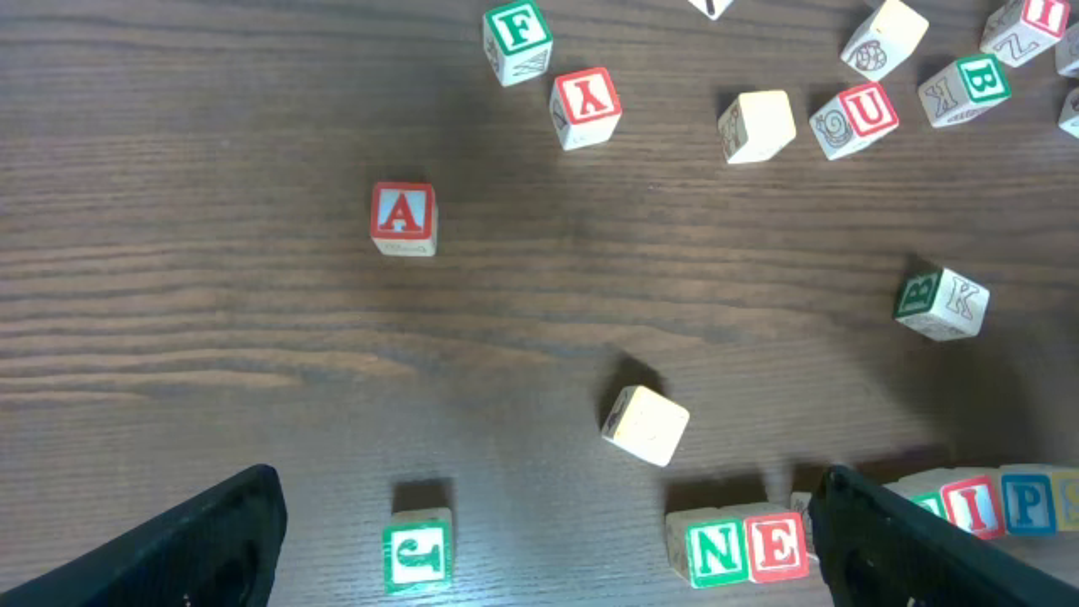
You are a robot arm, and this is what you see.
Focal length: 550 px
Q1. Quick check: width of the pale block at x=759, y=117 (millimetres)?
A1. 40 mm

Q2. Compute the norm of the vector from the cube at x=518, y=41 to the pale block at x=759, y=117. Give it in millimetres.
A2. 141 mm

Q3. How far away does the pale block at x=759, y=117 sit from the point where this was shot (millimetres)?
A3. 307 mm

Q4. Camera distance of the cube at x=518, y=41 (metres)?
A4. 0.299 m

